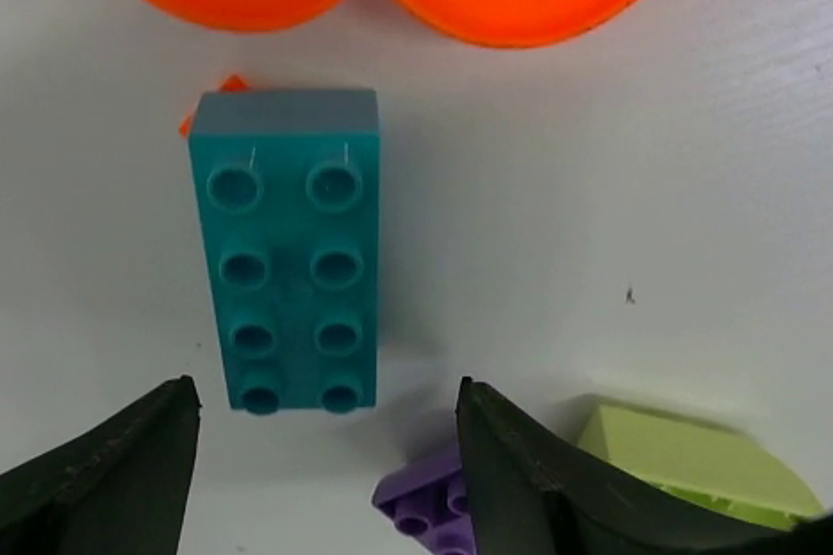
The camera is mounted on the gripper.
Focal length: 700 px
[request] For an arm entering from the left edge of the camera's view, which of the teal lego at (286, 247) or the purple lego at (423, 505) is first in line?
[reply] the teal lego
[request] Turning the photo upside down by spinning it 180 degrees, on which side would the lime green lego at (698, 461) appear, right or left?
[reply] left
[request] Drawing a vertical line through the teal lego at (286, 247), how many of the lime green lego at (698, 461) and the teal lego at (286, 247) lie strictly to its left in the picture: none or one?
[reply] none
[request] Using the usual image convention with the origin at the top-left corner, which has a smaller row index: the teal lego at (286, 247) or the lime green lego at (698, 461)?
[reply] the teal lego
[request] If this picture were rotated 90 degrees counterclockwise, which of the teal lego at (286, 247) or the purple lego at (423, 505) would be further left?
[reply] the teal lego
